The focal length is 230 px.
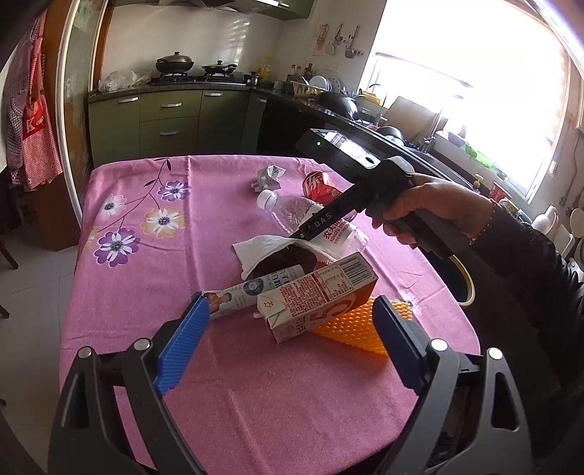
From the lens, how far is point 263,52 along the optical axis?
1671 mm

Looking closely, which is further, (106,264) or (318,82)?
(318,82)

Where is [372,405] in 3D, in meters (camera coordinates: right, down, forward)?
(0.086, 0.174, 0.178)

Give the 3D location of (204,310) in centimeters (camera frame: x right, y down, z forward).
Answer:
(-4.5, 3.7, 10.8)

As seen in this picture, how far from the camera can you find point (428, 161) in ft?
3.373

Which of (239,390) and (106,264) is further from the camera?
(106,264)

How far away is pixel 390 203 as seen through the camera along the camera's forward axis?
0.205m

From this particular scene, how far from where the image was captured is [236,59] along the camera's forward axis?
1.584 m

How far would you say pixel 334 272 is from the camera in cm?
21.0

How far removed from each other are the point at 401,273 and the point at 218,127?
5.643ft

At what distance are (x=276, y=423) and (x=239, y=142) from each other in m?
1.942

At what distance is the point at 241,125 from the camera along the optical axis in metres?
1.662

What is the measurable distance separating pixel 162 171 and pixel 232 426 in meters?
0.431

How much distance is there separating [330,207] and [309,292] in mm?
88

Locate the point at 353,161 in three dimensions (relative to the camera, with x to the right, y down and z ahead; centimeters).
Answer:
(6.3, -7.8, 20.8)

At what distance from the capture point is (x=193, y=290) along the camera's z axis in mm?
235

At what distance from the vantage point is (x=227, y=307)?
0.203 meters

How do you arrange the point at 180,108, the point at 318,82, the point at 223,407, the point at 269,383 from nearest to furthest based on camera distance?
the point at 223,407 → the point at 269,383 → the point at 180,108 → the point at 318,82

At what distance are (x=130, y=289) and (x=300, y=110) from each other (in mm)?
1283

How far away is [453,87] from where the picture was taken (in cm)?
89.7

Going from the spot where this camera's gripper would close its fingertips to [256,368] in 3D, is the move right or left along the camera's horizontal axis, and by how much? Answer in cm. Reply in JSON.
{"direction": "left", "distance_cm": 3.2}

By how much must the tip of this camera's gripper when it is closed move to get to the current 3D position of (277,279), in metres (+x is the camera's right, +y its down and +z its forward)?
(-0.012, 0.003, 0.080)

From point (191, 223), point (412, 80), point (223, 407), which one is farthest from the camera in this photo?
point (412, 80)

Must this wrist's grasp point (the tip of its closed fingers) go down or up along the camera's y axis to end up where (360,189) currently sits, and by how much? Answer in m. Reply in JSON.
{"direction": "up", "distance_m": 0.084}

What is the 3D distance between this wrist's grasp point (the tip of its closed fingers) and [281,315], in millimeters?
62

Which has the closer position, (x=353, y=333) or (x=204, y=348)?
(x=204, y=348)

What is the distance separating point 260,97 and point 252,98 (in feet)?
0.344
